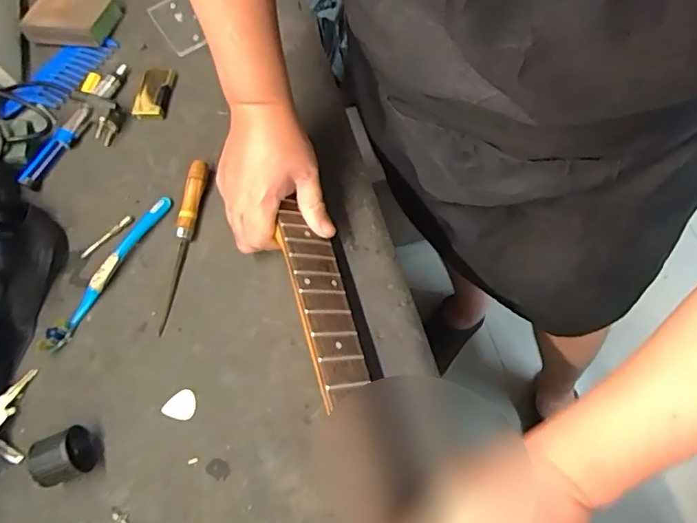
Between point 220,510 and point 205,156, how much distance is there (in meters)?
0.374

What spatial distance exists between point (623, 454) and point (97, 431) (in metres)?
0.437

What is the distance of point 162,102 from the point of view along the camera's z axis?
2.052 feet

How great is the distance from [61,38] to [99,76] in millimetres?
79

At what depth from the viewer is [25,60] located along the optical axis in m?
0.693

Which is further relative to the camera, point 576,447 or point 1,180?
point 1,180

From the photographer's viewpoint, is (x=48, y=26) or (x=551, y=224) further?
(x=48, y=26)

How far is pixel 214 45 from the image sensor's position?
462 millimetres

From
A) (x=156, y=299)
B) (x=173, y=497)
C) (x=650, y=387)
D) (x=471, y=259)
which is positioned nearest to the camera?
(x=650, y=387)

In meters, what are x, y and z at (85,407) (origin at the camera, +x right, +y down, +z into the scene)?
(-0.242, 0.136, 0.494)

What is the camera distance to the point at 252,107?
481 millimetres

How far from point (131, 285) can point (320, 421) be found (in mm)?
247

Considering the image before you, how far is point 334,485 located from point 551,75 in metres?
0.360

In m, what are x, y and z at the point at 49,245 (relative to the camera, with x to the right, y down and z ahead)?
(-0.306, -0.017, 0.553)

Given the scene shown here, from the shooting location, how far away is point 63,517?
455 mm

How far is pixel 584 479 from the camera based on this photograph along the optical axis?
32.2cm

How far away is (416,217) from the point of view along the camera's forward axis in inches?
33.75

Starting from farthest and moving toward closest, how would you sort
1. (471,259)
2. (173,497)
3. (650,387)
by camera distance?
(471,259)
(173,497)
(650,387)

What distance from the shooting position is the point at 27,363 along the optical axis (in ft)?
1.696

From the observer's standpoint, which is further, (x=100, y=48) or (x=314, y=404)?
(x=100, y=48)

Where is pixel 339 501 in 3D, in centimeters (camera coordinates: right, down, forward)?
(-0.7, 20.0, 42.6)

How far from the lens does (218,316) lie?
516 millimetres

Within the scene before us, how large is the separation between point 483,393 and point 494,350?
0.350 ft
